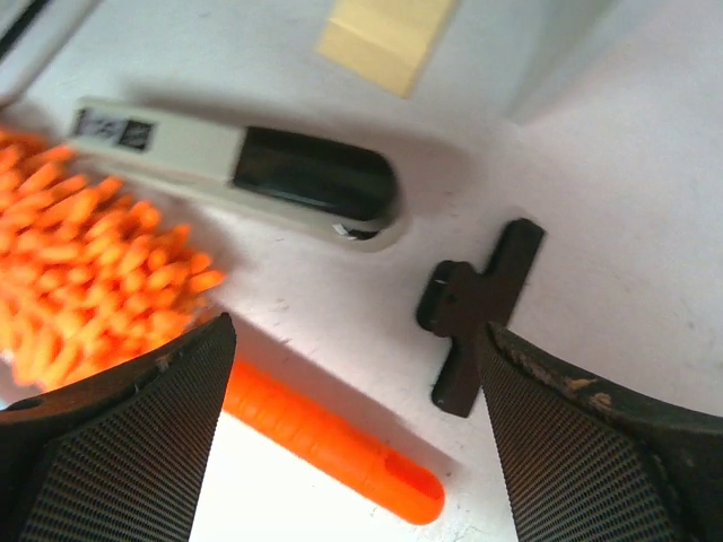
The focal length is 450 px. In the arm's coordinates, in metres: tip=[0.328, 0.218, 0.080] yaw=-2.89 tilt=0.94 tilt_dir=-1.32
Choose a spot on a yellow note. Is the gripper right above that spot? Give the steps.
Yellow note: at (382, 40)
Where the gripper would land: (355, 320)
Offset right in the image ~ 0.011 m
Offset up in the image ~ 0.139 m
Image right, in the arm's axes = (cos(yaw), sin(yaw)) = (cos(-2.89), sin(-2.89)) = (-0.969, -0.249)
Image up, in the arm's axes = (-sin(yaw), cos(yaw)) = (0.249, -0.969)
Move = offset right * image right + offset up * image up = 0.011 * (-0.969, -0.249) + 0.139 * (0.249, -0.969) = (0.024, -0.137) m
Target = tip + move = (0.328, 0.218) + (0.024, -0.137) = (0.352, 0.081) m
Distance to move = sqrt(0.024**2 + (-0.137)**2) = 0.139 m
Lined up (within 0.02 m)? 0.139 >= 0.02, so no
